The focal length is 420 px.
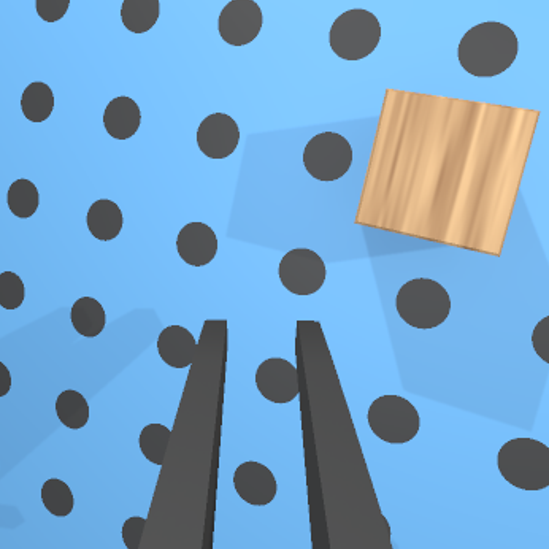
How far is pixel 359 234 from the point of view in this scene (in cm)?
18.4

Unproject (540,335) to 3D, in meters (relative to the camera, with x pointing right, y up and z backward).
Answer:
(0.105, -0.023, -0.175)

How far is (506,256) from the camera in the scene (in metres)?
0.17

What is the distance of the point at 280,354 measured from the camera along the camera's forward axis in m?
0.20

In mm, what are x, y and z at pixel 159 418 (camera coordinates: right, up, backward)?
(-59, -72, -224)

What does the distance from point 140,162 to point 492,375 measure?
0.18 meters

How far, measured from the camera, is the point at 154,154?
200 millimetres

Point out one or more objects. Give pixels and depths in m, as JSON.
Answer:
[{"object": "block", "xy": [446, 168], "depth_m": 0.130}]

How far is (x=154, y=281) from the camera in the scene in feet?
0.69

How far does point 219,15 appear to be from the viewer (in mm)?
181

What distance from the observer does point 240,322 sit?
0.671 feet

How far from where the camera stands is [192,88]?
0.19 meters
